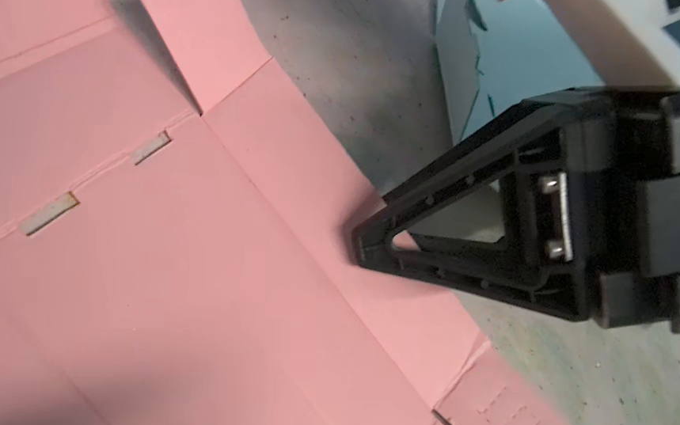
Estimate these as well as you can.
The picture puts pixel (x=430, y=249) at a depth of 0.21 m.
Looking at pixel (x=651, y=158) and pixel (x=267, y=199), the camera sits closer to pixel (x=651, y=158).
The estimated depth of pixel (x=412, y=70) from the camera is 0.33 m.
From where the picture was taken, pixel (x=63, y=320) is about 0.14 m away.
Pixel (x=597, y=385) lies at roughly 0.32 m from the camera.
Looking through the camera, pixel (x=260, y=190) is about 0.21 m away.
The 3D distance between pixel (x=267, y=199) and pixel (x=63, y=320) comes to 0.09 m.
